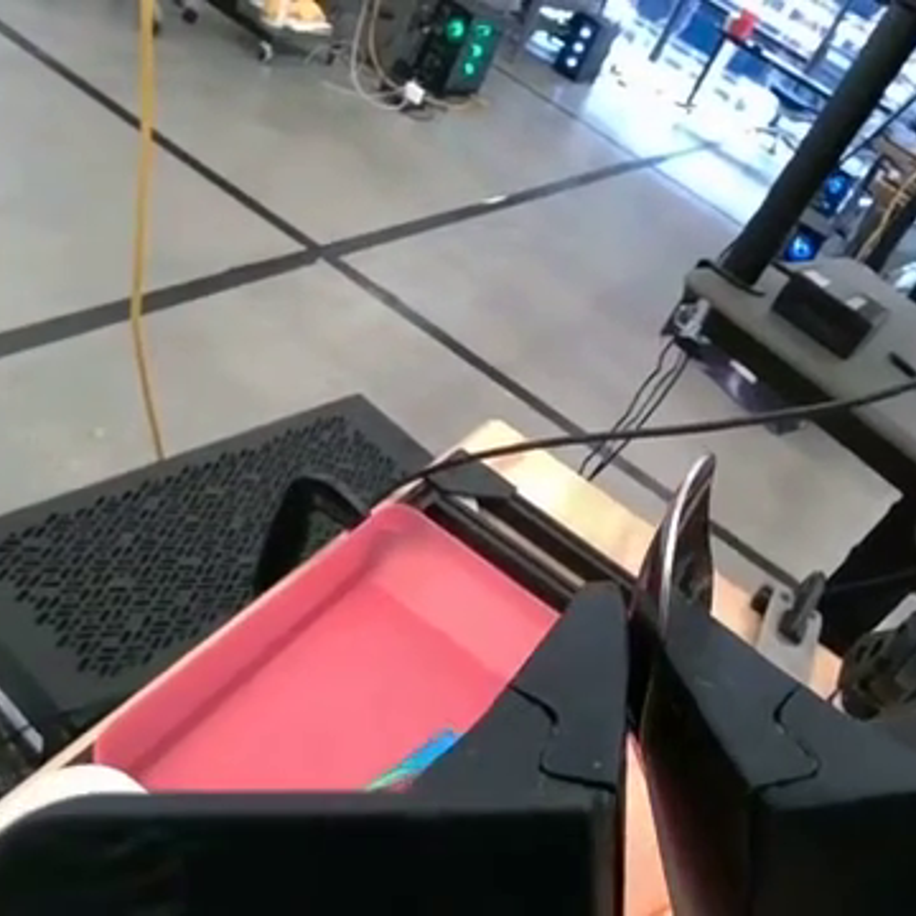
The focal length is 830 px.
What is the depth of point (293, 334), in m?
2.282
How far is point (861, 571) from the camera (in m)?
0.861
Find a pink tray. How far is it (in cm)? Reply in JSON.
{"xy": [367, 660], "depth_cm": 51.7}
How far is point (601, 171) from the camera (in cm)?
474.3
